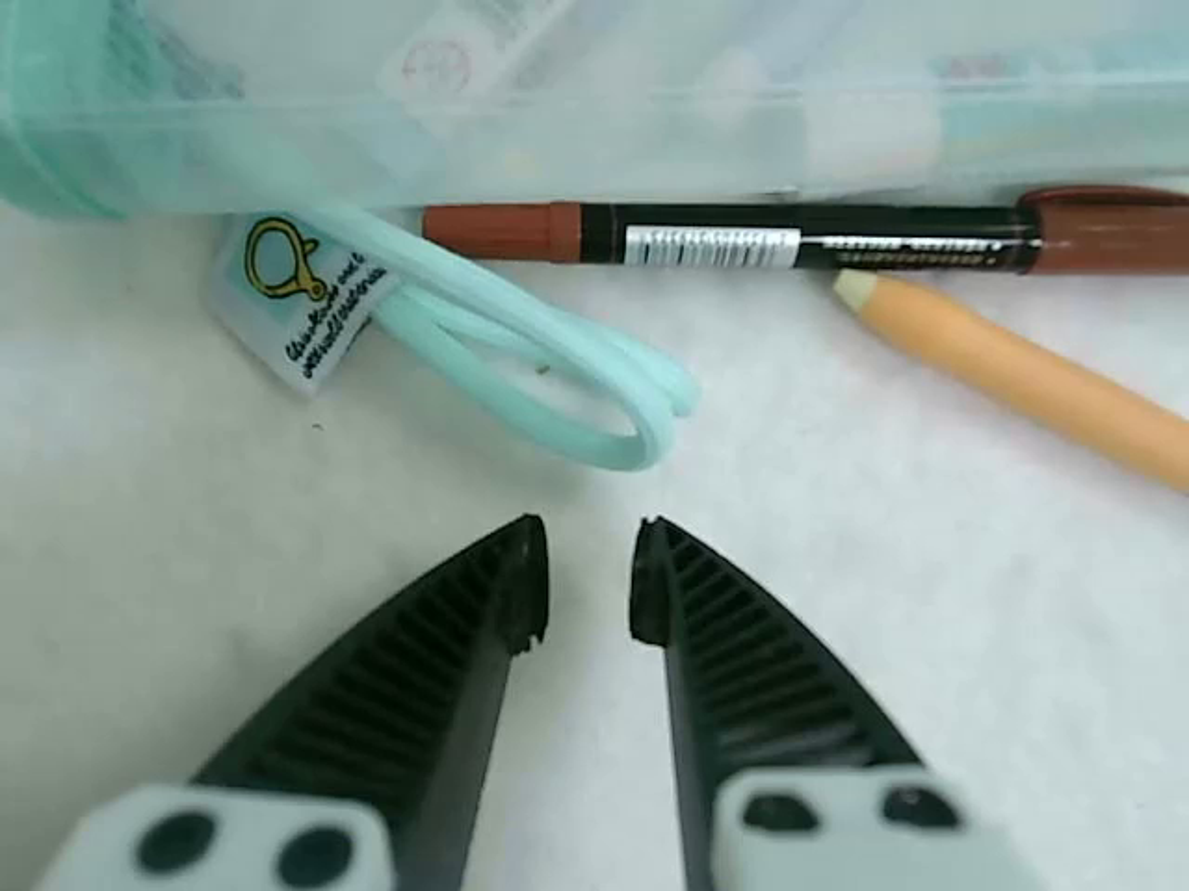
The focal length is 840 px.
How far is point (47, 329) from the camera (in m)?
0.179
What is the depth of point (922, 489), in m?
0.184
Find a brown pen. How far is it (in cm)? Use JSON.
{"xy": [783, 240], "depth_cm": 17.2}
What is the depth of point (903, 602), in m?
0.181
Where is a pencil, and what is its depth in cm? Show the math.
Position in the image: (1032, 381)
Edges: (1004, 402), (1033, 344)
Apparent size = sqrt((1033 - 1004)^2 + (402 - 344)^2) = 65 px
Physical size ≈ 1.3 cm
Distance from the camera = focal length * physical size / apparent size = 840 * 1.3 / 65 = 16.8 cm
